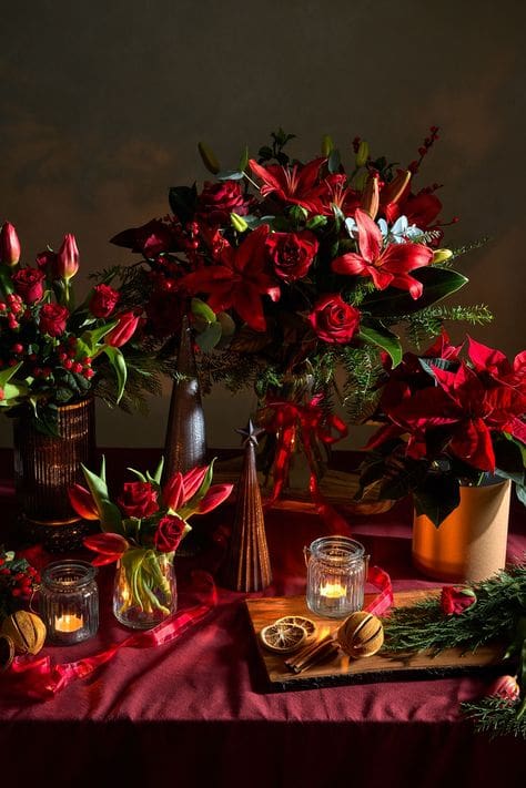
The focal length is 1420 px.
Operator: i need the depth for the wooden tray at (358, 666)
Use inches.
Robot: 70 inches.
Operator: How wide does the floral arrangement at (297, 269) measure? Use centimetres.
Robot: 50 centimetres.
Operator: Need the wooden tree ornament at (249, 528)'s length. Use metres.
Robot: 0.23 metres.
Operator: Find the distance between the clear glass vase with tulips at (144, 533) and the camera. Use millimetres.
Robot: 1837 millimetres.
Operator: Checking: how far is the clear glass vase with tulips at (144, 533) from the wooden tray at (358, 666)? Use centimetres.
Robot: 32 centimetres.
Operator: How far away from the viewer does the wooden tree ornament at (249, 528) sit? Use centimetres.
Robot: 196 centimetres.
